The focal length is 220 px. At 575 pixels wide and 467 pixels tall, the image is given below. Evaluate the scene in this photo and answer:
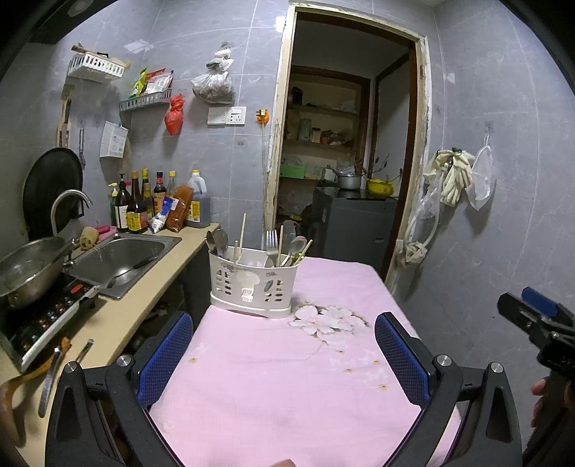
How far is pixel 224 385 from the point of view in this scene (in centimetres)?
29.2

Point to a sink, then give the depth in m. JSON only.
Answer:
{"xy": [122, 257], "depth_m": 0.746}

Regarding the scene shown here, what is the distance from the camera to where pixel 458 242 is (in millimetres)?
743

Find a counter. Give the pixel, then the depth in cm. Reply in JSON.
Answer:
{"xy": [119, 316], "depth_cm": 36.9}

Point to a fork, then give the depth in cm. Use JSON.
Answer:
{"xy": [271, 243], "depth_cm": 47.7}

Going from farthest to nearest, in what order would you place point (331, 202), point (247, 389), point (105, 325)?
1. point (331, 202)
2. point (105, 325)
3. point (247, 389)

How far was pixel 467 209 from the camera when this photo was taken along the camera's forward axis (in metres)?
0.683

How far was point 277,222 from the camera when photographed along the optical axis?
2.032m

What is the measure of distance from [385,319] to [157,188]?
105.6 cm

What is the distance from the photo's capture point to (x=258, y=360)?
352 mm

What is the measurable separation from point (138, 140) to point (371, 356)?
4.142ft

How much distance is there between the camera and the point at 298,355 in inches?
14.59

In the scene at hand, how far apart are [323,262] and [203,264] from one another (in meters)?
0.654

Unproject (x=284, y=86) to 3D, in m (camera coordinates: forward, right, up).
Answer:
(0.771, 0.000, 0.717)

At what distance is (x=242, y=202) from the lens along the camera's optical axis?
0.974 metres

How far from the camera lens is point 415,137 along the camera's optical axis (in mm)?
872

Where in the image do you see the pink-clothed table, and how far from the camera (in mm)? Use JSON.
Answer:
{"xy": [288, 377], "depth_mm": 323}

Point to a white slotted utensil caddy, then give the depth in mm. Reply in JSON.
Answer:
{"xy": [253, 285], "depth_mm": 434}

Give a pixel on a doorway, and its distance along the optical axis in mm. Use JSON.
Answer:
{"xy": [341, 180], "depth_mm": 1600}

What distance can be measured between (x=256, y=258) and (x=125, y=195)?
71.8 cm

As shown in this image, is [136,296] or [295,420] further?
[136,296]

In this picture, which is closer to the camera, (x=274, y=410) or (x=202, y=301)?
(x=274, y=410)

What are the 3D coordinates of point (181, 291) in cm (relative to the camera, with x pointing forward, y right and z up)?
(102.4, -51.9, -20.6)
